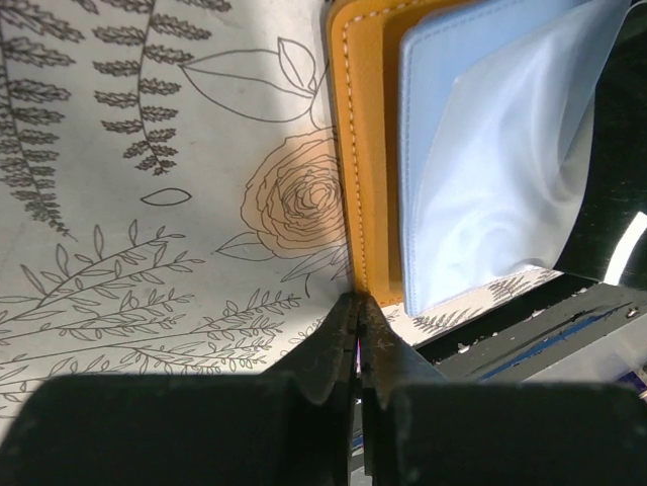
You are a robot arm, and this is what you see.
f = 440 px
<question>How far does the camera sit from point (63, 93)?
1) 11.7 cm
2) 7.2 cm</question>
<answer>2</answer>
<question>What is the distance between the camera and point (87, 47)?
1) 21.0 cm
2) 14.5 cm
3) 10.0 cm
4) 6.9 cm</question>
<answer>4</answer>
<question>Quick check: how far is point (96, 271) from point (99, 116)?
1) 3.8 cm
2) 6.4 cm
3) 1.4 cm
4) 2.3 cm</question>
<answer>1</answer>
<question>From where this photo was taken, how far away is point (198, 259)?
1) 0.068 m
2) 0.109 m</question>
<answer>2</answer>
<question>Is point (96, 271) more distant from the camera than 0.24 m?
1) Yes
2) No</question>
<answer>2</answer>
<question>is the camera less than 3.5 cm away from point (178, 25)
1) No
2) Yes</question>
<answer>1</answer>
